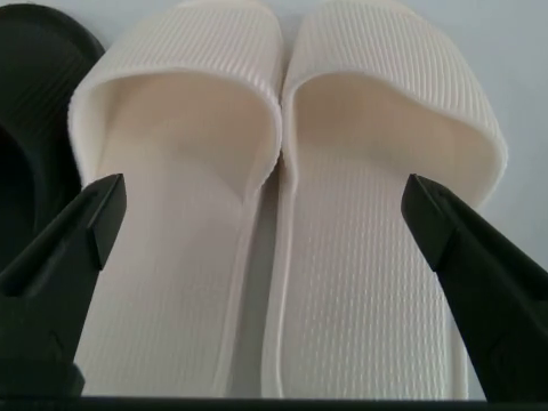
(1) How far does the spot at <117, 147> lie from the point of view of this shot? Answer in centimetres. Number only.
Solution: 21.3
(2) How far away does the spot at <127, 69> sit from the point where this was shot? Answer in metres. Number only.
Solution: 0.150
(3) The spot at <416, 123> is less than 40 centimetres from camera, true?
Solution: yes
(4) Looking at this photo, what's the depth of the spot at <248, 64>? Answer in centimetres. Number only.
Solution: 16.0
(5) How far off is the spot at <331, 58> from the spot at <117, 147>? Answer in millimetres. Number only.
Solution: 131
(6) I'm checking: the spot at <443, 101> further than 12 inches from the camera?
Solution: no
